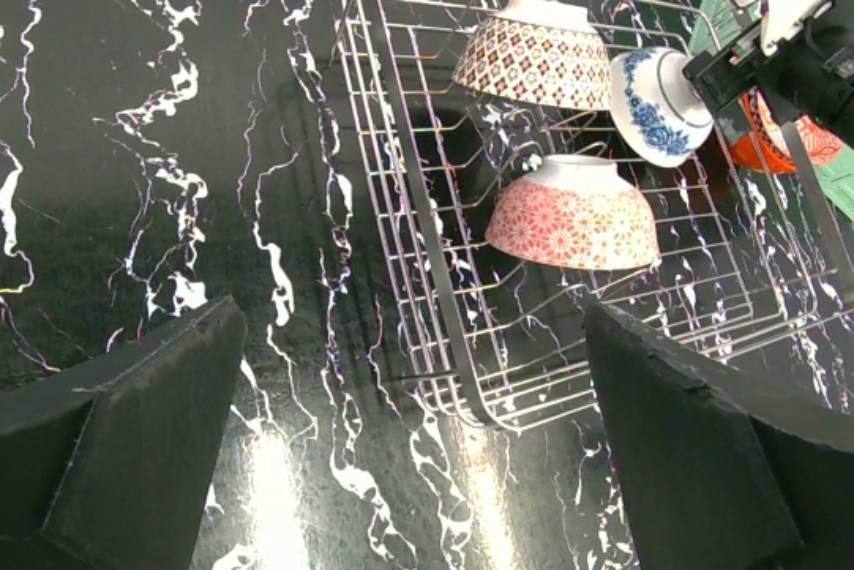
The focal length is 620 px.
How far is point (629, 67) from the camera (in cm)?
54.6
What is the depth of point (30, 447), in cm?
6.7
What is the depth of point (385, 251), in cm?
42.8
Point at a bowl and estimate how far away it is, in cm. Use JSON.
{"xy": [570, 215], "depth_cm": 37.9}
